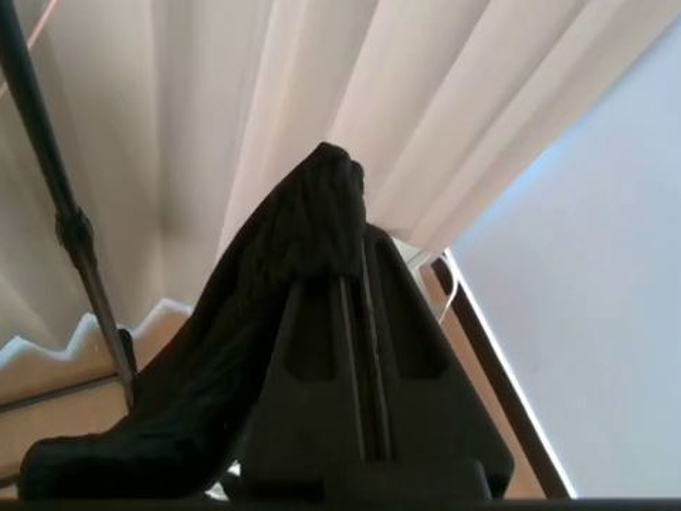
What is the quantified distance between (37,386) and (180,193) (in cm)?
66.4

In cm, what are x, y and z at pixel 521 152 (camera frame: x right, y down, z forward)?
(42.3, -24.2, 109.4)

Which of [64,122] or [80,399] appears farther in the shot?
[80,399]

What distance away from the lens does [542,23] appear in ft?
2.302

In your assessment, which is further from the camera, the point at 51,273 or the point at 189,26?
the point at 51,273

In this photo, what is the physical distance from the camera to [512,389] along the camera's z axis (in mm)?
1388

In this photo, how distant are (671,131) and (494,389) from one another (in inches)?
34.23

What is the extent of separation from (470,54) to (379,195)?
1.328 ft

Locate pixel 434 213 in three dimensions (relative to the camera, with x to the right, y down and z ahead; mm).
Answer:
(251, -112, 1239)

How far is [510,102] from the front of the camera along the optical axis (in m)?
0.868

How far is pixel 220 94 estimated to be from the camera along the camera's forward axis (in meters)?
0.590

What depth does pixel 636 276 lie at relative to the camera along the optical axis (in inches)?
39.70

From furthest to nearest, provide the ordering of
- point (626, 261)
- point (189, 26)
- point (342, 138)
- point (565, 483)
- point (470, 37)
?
1. point (565, 483)
2. point (626, 261)
3. point (342, 138)
4. point (470, 37)
5. point (189, 26)

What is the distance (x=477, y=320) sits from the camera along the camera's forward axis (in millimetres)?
1469

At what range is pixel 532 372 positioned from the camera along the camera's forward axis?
131.8 centimetres

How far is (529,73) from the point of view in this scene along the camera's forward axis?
0.810 meters

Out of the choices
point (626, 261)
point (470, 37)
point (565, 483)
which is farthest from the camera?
point (565, 483)

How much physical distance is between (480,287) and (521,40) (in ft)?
2.789

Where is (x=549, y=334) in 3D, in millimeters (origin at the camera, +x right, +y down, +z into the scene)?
(553, 209, 1238)

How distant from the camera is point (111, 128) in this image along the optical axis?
24.69 inches

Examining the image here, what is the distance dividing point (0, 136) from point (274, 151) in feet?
1.290

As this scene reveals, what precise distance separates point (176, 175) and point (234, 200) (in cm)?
10.7

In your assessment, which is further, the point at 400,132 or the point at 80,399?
the point at 80,399
